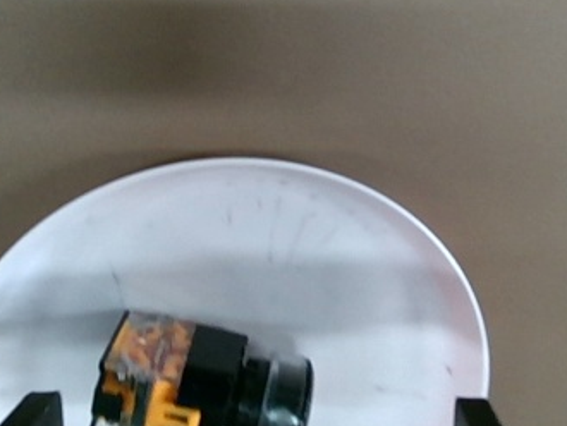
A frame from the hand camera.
The z-distance from the camera to the spot at pixel column 335, row 237 is 0.234 metres.
The z-distance from the camera to the spot at pixel column 318, row 119 is 0.220 metres.
The z-distance from the camera to the spot at pixel column 380, row 365 is 0.256 metres.
